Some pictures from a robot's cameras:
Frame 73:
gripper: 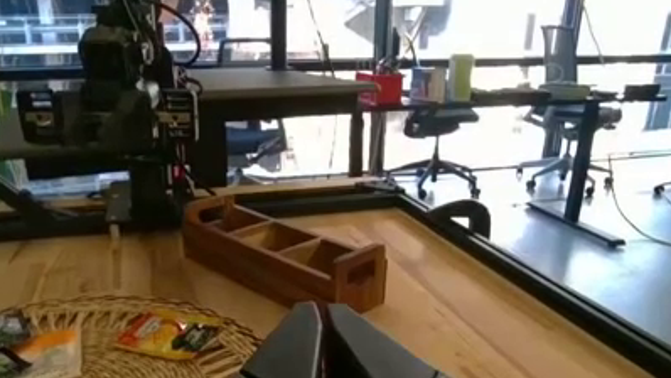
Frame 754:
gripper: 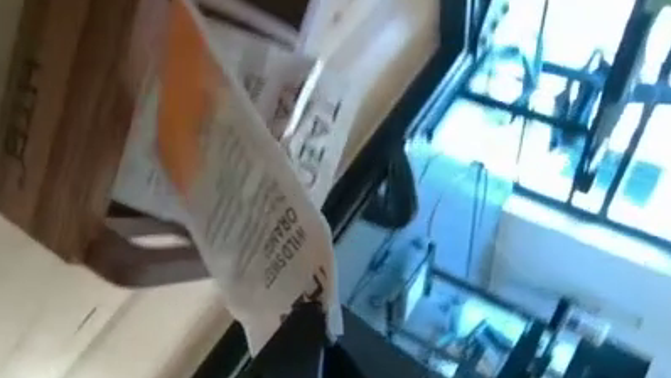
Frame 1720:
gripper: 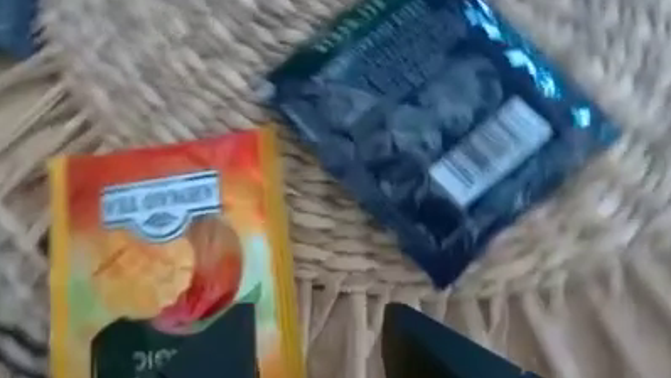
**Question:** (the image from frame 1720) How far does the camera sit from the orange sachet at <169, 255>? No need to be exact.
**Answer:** 13 cm.

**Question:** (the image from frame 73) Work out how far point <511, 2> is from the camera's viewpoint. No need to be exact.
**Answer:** 410 cm.

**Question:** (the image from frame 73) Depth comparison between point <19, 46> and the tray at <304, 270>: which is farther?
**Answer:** Point <19, 46>.

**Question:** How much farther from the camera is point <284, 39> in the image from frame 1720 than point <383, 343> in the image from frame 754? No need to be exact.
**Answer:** 8 cm.

